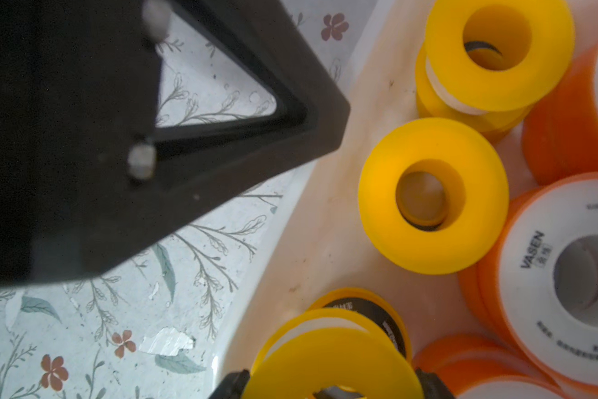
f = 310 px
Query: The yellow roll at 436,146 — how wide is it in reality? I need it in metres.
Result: 0.057 m
